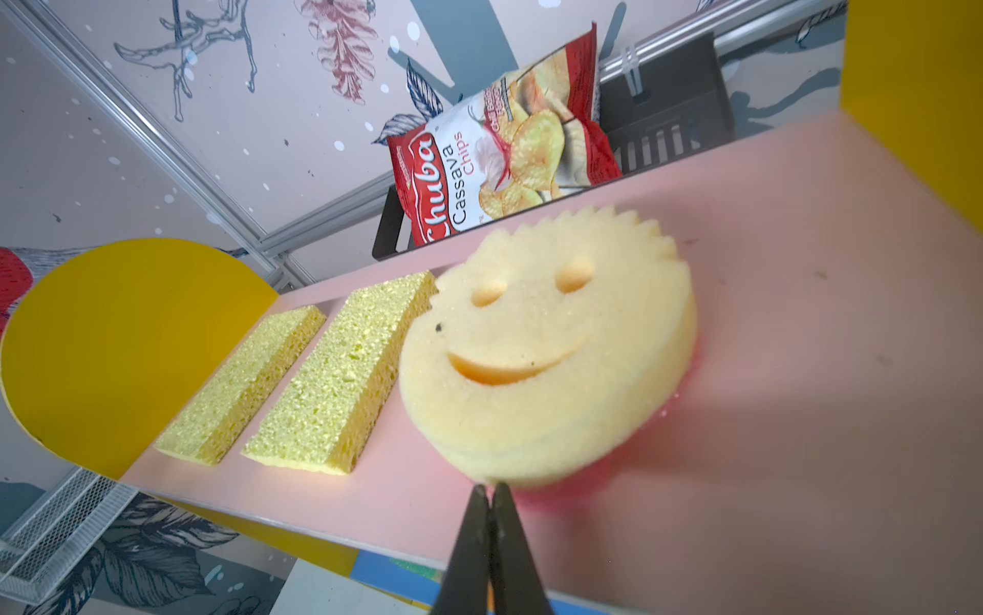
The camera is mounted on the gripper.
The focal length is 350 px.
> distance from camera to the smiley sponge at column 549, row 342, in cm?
About 9.7 cm.
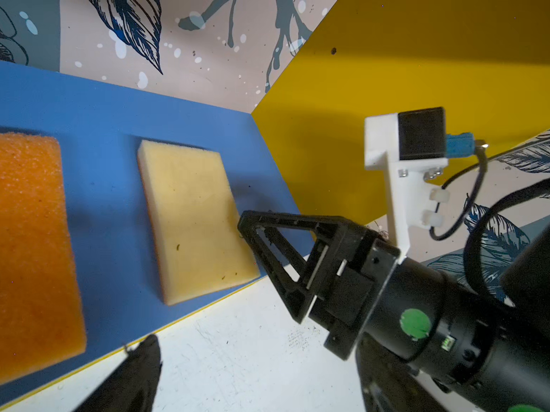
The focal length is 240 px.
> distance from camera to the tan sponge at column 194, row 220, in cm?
About 18.0 cm.
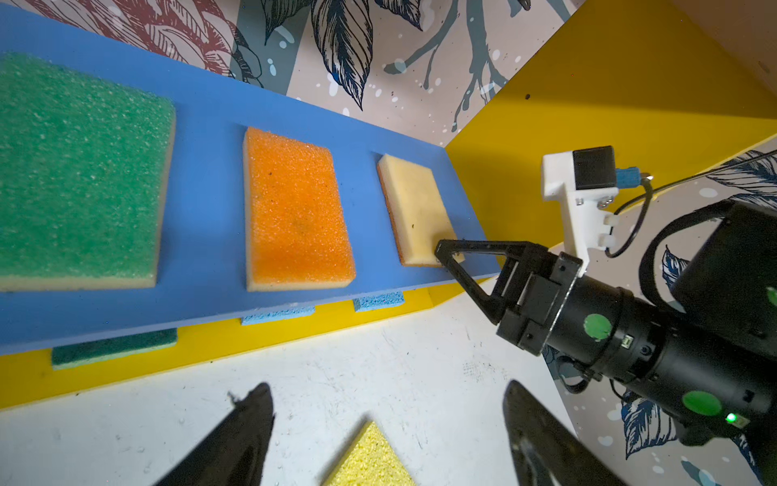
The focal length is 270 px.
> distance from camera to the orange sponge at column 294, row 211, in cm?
About 19.3 cm.
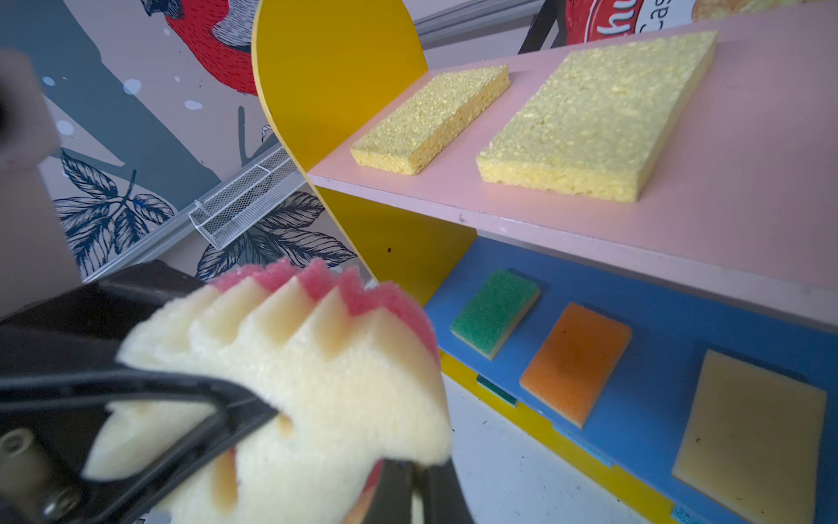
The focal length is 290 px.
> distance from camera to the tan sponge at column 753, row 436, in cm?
About 23.4 cm.
